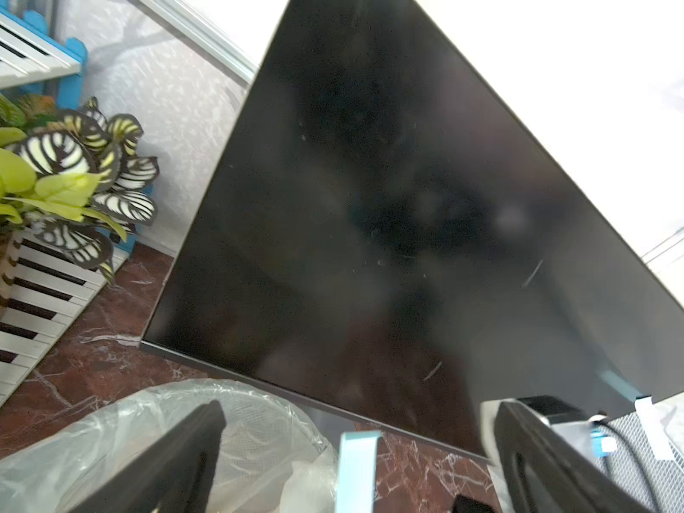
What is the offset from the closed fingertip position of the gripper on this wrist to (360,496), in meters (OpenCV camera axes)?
(0.005, 0.071, 0.060)

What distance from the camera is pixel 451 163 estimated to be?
191mm

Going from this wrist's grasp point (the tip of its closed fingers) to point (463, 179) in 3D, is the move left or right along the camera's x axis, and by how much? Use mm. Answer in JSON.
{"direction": "right", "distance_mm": 80}

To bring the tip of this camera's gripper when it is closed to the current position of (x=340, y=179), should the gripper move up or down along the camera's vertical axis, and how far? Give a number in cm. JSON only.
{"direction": "up", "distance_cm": 10.0}

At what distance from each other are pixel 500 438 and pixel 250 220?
194 mm

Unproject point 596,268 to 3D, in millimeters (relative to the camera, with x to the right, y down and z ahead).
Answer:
(226, 10, 242)

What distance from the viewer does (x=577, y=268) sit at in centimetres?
24.2

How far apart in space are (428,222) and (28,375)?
0.508m

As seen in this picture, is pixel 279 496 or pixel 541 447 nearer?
pixel 541 447

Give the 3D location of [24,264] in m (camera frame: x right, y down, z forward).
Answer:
(-0.454, 0.011, 0.439)

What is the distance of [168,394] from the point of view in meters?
0.208

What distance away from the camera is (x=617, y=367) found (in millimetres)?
332

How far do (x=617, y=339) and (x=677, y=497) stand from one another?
0.521 meters

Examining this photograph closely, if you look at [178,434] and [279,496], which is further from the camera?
[279,496]

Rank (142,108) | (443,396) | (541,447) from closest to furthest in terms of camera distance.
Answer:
(541,447) → (443,396) → (142,108)

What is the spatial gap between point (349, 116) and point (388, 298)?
154 millimetres

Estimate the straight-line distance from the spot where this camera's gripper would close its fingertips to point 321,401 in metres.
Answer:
0.308

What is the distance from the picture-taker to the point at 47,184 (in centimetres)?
27.1

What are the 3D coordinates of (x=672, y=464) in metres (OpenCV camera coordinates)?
(0.653, 0.384, 0.530)

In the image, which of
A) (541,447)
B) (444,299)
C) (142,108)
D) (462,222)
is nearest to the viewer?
(541,447)

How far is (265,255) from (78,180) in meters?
0.199

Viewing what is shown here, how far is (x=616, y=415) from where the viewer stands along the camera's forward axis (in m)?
0.406

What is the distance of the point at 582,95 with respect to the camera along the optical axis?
0.484 m

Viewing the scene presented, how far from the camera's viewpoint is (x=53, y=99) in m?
0.381

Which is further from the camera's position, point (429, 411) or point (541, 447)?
point (429, 411)

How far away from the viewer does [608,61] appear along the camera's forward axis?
1.486 ft

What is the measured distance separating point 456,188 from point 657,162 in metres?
0.685
